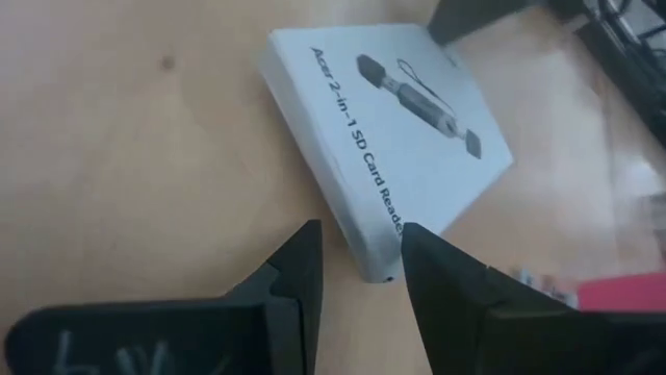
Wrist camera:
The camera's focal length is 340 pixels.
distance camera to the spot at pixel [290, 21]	13.2 centimetres
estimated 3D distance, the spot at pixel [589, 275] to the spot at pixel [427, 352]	21.4 centimetres
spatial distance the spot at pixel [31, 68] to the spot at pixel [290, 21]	8.4 centimetres
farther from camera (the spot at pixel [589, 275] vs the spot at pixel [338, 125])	The spot at pixel [589, 275]
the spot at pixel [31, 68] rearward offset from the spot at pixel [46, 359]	4.7 centimetres
